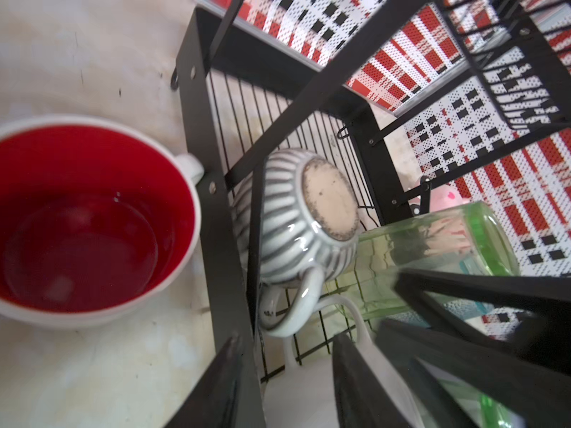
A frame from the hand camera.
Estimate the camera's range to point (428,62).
0.595 meters
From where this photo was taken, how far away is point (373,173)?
0.389 meters
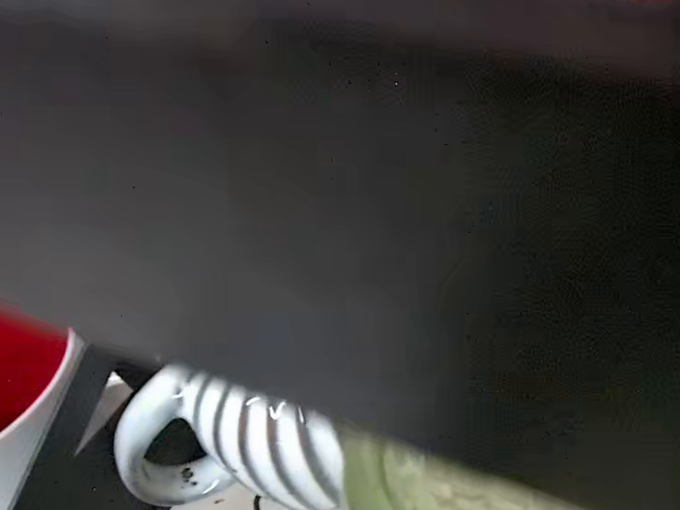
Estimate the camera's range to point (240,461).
0.230 meters
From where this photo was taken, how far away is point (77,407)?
0.241 meters
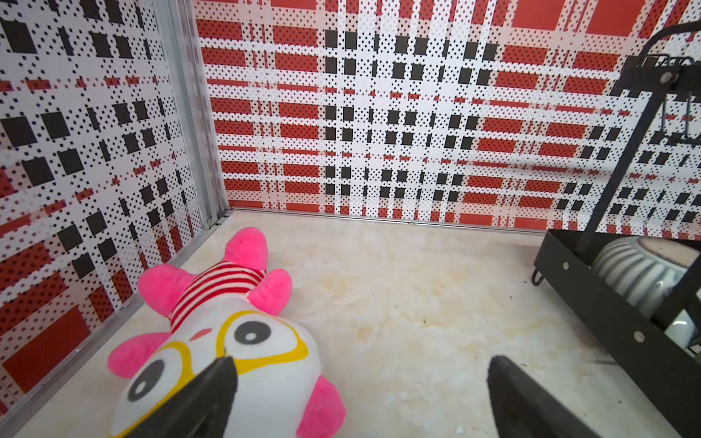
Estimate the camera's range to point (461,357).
0.257 meters
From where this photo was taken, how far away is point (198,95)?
0.437 meters
